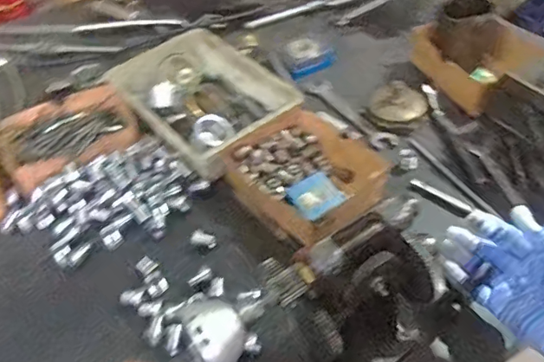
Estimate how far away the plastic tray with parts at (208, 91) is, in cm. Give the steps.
Edges: (114, 66), (219, 177)
Physical size parallel to the image plane ≈ 21.5 cm
Size in pixels = √((219 - 114)² + (177 - 66)²) = 153 px
Focal length ≈ 510 px
Depth = focal length · physical size / size in pixels = 510 · 21.5 / 153 = 71.7 cm
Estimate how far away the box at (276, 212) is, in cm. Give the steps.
Edges: (260, 128), (354, 221)
Physical size parallel to the image plane ≈ 16.3 cm
Size in pixels = √((354 - 260)² + (221 - 128)²) = 132 px
Depth = focal length · physical size / size in pixels = 510 · 16.3 / 132 = 63.0 cm
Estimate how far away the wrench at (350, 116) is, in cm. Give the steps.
Edges: (311, 83), (394, 148)
Physical size parallel to the image plane ≈ 15.1 cm
Size in pixels = √((394 - 311)² + (148 - 83)²) = 105 px
Depth = focal length · physical size / size in pixels = 510 · 15.1 / 105 = 73.3 cm
